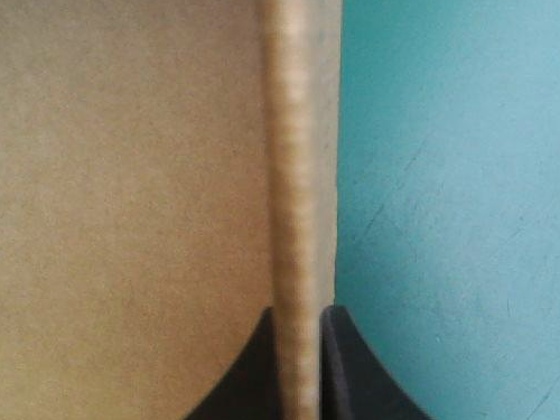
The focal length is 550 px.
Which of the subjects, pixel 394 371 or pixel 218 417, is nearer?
pixel 218 417

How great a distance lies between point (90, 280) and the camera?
182 millimetres

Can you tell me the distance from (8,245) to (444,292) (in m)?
0.259

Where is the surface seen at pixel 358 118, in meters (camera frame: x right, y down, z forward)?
(0.057, -0.066, 0.396)

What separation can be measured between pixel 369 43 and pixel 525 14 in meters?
0.110

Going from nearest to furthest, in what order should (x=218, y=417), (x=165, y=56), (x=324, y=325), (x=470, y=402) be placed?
(x=218, y=417) < (x=324, y=325) < (x=165, y=56) < (x=470, y=402)

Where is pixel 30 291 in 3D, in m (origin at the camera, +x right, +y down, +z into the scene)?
(-0.082, 0.027, 0.187)

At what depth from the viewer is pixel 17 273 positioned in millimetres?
186

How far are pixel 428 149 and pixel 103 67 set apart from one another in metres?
0.264

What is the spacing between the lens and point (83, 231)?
178mm

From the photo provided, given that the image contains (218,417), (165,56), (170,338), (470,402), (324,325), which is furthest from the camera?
(470,402)

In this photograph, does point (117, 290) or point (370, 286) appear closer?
point (117, 290)

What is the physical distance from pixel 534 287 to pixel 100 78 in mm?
288

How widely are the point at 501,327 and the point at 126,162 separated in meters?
0.264

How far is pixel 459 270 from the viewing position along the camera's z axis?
353 millimetres

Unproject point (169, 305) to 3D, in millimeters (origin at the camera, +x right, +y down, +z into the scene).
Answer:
(-35, 30, 178)

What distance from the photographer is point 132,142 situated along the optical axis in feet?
0.548

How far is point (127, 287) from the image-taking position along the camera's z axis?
0.589ft

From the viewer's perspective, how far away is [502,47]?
1.255 feet

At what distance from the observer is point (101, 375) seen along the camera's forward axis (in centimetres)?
18.8

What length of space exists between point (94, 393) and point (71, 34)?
116 mm

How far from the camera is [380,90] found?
0.397 metres
